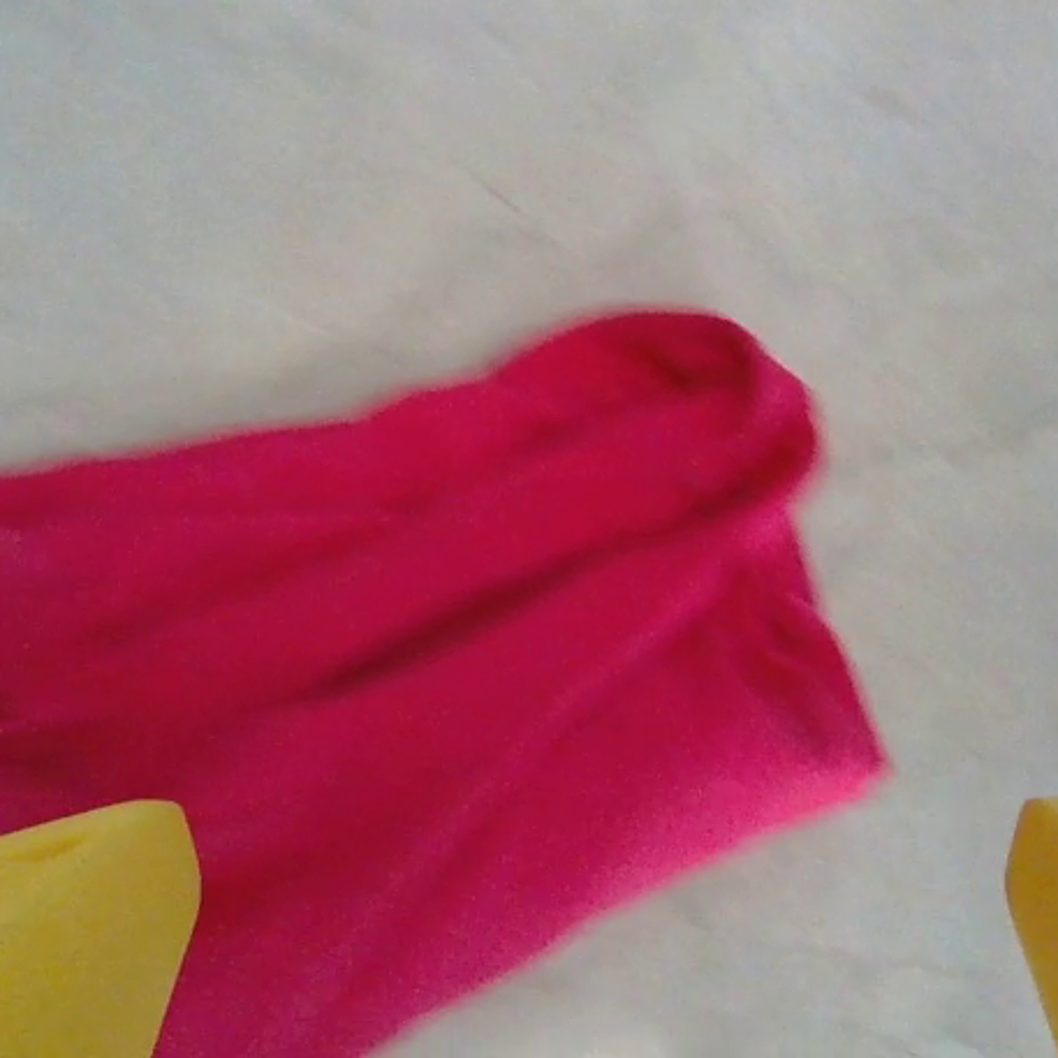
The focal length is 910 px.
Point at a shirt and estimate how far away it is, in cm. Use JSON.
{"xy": [376, 642], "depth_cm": 23.2}
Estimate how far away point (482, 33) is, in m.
0.302
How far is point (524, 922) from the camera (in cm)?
23.3
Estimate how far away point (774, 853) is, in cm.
31.3
